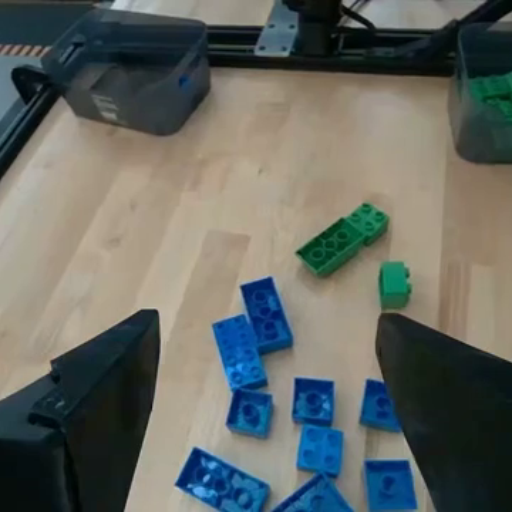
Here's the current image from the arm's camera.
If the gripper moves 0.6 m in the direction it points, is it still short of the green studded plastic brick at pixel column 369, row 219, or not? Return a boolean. false
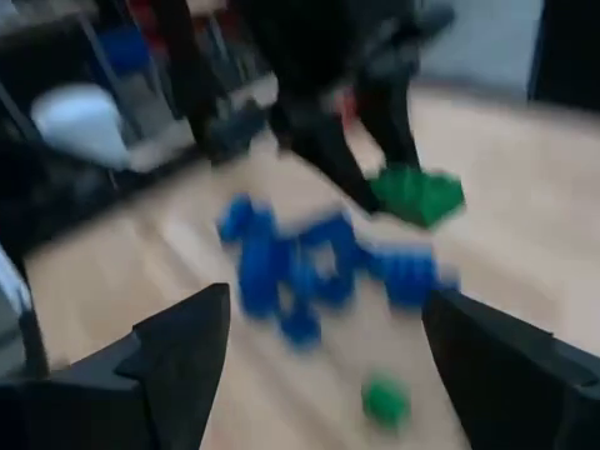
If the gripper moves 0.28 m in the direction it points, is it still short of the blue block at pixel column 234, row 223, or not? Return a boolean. true
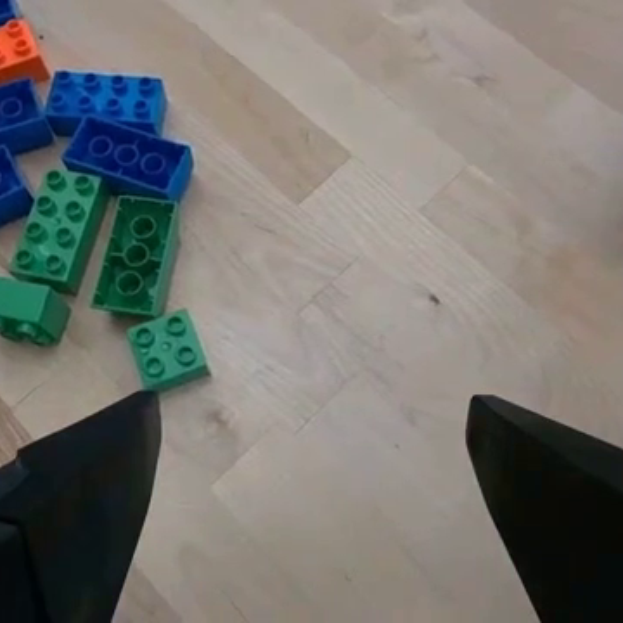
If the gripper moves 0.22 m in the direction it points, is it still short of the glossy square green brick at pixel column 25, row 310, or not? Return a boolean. false
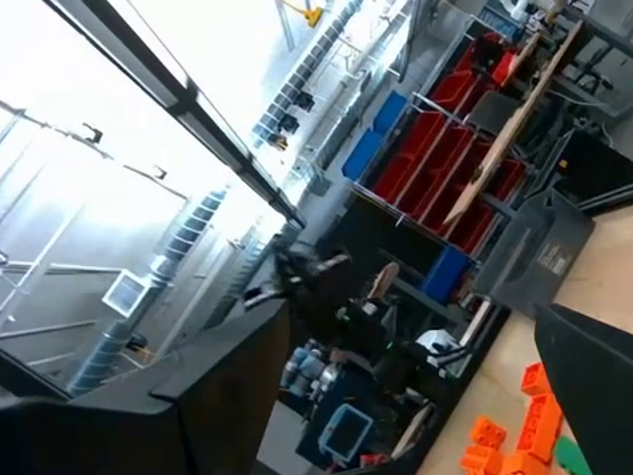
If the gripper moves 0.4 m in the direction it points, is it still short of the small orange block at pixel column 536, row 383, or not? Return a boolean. false
